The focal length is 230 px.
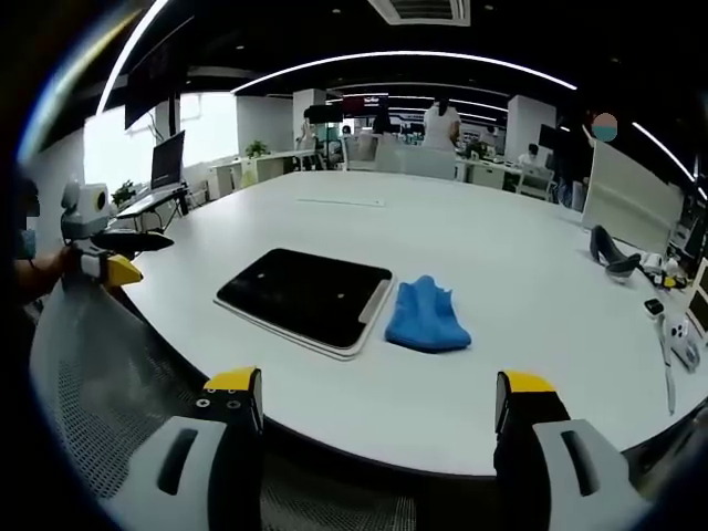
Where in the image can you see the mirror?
[304, 295]

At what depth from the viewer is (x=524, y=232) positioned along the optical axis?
0.506m

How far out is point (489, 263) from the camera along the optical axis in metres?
0.369

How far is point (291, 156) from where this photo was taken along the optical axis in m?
3.398

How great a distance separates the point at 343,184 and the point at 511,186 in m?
2.470

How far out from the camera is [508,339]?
0.224 m

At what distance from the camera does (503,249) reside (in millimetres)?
416

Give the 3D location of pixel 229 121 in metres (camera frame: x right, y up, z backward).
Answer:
(-2.921, 3.167, -3.603)

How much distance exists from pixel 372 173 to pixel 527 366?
1.148 metres

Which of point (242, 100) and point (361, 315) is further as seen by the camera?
point (242, 100)

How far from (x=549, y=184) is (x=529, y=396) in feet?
10.234

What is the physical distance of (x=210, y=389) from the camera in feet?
0.247

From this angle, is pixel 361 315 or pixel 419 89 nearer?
pixel 361 315

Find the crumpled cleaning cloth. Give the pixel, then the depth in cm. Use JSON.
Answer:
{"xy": [426, 316], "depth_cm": 24.1}

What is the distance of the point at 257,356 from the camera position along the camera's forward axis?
21.3cm

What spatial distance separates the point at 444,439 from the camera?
14.1 centimetres

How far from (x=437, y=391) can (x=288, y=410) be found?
0.432 feet

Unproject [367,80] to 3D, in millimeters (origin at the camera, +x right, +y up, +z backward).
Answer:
(37, 4628, -4332)
